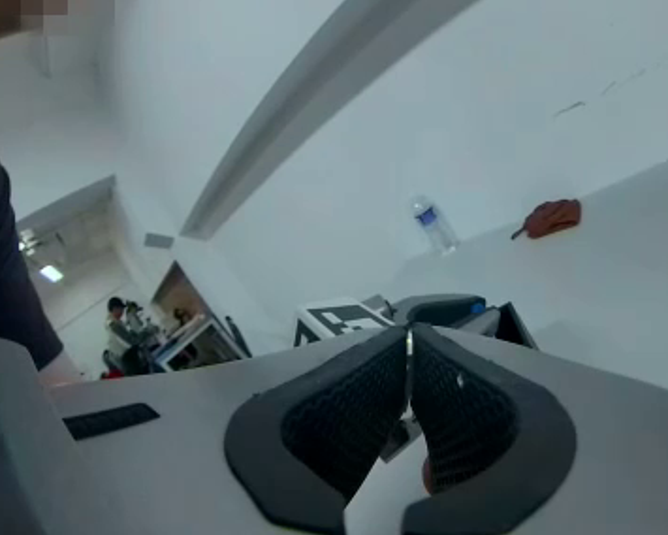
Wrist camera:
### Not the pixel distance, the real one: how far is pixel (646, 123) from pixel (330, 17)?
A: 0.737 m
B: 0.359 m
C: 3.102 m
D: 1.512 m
A: 0.737 m

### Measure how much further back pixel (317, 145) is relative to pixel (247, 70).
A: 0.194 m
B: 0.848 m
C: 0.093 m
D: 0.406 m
A: 0.194 m

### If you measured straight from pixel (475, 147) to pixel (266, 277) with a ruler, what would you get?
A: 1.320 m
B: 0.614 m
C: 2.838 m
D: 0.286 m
A: 1.320 m

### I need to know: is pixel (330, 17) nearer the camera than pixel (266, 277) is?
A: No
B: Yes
B: Yes

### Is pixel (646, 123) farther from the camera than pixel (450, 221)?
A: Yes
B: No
B: No

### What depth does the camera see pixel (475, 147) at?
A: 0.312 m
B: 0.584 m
B: 0.584 m

